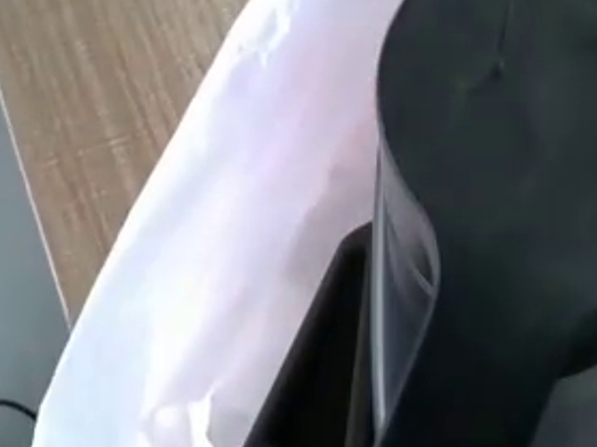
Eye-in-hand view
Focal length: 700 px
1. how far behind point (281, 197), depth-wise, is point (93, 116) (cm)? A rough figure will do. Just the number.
13
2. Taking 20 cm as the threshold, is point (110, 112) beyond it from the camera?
Yes.
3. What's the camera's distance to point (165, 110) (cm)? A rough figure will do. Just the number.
26
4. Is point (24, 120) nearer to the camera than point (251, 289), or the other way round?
point (251, 289)
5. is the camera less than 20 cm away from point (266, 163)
Yes.
